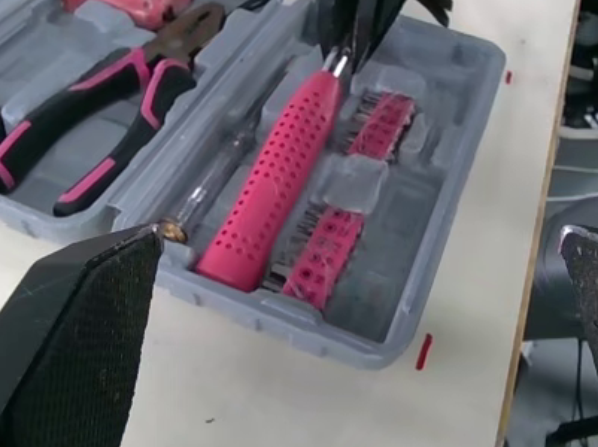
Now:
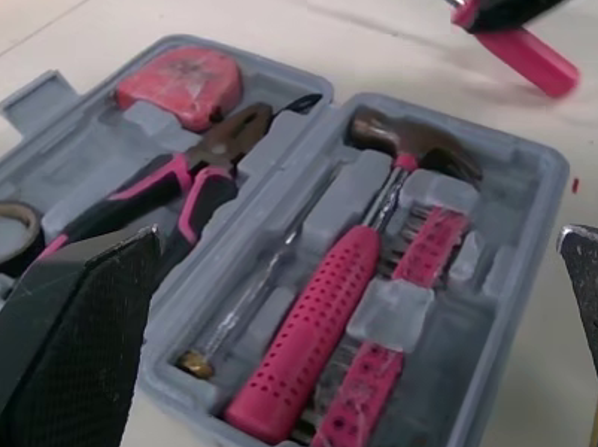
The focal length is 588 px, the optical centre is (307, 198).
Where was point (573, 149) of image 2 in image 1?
[507, 46]
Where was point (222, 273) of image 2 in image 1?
[189, 152]
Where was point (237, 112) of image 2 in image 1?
[190, 11]
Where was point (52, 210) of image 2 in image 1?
[11, 101]
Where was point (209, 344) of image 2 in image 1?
[180, 214]
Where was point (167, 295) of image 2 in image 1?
[138, 171]
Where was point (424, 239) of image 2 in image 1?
[376, 119]
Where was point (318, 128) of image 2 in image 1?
[271, 24]
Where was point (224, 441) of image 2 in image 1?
[203, 293]
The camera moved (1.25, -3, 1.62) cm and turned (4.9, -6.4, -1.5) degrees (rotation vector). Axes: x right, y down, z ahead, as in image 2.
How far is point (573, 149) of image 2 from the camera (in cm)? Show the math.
In image 1: (507, 46)
Lens distortion: small
With the camera's turn undone = (507, 46) rotated by (-4.9, 6.4, 1.5) degrees = (582, 99)
Parallax in y = 99 - 149 = -50 px
Pixels from centre = 99 - 198 = -99 px
Depth = (focal length × move down - pixels from centre × move ahead) / parallax = (588 × (-3) - (-99) × 1.62) / (-50) = (-1764 - (-160.38)) / (-50) = -1603.62 / (-50) = 32.1 cm
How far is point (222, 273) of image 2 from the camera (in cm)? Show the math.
In image 1: (189, 152)
Lens distortion: small
With the camera's turn undone = (189, 152) rotated by (-4.9, 6.4, 1.5) degrees = (257, 201)
Parallax in y = 201 - 273 = -72 px
Pixels from centre = 201 - 198 = 3 px
Depth = (focal length × move down - pixels from centre × move ahead) / parallax = (588 × (-3) - 3 × 1.62) / (-72) = (-1764 - 4.86) / (-72) = -1768.86 / (-72) = 24.6 cm
